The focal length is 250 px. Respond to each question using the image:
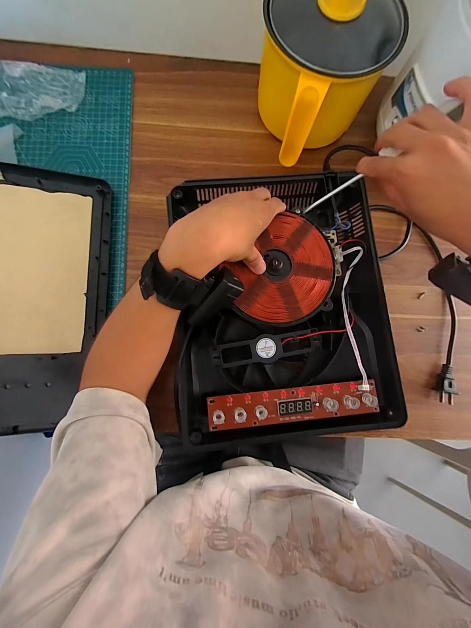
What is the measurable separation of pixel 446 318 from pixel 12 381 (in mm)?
615

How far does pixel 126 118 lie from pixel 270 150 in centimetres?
23.6

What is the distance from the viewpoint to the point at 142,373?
0.28 m

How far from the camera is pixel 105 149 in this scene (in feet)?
1.30

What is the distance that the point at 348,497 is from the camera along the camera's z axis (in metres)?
0.46

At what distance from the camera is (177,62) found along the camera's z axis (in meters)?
0.43

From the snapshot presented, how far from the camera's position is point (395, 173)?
23.3 centimetres

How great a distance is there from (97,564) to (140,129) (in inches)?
20.70

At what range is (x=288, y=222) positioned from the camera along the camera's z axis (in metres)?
0.34

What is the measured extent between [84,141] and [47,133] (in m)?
0.06

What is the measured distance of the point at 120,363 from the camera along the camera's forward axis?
0.839ft

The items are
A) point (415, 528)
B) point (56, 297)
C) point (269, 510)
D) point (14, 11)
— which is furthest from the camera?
point (415, 528)

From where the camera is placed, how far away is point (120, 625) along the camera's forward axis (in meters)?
0.15

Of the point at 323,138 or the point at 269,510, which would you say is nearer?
the point at 269,510

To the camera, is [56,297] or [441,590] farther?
[56,297]

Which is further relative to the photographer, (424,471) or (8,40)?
(424,471)

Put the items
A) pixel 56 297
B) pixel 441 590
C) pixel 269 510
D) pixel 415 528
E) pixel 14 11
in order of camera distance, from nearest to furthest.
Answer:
pixel 441 590 → pixel 269 510 → pixel 56 297 → pixel 14 11 → pixel 415 528

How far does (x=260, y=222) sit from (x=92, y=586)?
12.05 inches

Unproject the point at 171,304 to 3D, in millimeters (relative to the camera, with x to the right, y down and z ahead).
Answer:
(-59, -9, 234)

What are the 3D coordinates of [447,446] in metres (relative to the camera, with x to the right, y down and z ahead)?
(0.628, 0.392, 0.749)

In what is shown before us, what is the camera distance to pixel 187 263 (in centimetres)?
21.9

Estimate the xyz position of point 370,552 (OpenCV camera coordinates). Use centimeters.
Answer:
(12.4, 21.8, 23.2)

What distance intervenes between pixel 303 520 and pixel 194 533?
5.06 inches
